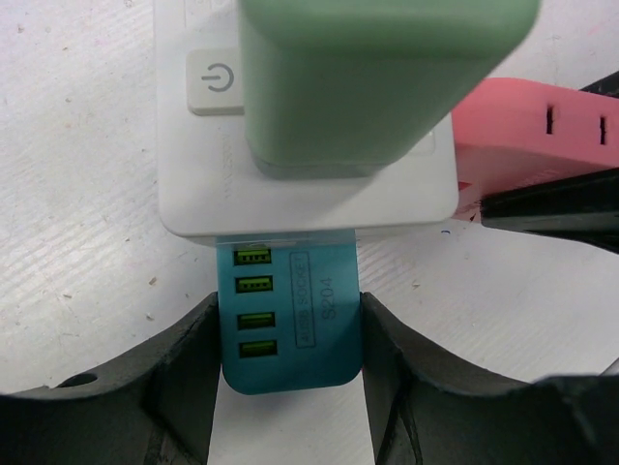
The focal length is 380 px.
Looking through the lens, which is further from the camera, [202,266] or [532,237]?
[532,237]

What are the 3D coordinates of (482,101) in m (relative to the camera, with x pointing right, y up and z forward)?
(0.036, 0.029, 0.080)

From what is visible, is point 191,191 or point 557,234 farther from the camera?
point 557,234

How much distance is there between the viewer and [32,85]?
5.81 inches

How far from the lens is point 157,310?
160 millimetres

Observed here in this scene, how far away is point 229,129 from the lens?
7.2 centimetres

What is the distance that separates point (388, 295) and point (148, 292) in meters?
0.110

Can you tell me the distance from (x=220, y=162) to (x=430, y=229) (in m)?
0.142

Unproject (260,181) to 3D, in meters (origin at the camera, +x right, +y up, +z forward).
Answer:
(-0.010, 0.010, 0.071)

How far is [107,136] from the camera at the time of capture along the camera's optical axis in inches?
6.07

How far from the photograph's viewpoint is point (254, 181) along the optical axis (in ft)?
0.232

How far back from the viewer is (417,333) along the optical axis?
0.099 metres

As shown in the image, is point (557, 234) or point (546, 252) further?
point (546, 252)

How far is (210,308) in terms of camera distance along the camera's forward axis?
0.122m

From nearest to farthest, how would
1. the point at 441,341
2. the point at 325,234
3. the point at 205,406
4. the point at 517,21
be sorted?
1. the point at 517,21
2. the point at 325,234
3. the point at 205,406
4. the point at 441,341

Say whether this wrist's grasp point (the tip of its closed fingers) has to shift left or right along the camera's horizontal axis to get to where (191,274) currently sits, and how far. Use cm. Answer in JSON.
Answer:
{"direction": "left", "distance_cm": 4.5}

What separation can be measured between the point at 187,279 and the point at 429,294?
0.117m

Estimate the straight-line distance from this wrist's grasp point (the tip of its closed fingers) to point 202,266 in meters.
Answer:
0.045

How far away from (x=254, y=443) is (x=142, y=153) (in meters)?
0.137

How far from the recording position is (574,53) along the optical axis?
0.690 feet

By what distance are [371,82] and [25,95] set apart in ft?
0.537

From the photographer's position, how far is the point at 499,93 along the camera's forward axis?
8.0 centimetres

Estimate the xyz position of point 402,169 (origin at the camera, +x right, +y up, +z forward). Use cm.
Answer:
(1.7, 1.3, 7.4)

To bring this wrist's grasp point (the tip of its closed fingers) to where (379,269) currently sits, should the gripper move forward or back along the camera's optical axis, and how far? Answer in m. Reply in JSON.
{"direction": "forward", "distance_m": 0.036}

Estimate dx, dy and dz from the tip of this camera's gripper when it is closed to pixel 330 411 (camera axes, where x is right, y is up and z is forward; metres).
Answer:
(0.015, -0.059, 0.031)

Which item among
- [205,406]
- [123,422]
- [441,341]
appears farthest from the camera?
[441,341]

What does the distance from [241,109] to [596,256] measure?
0.232 metres
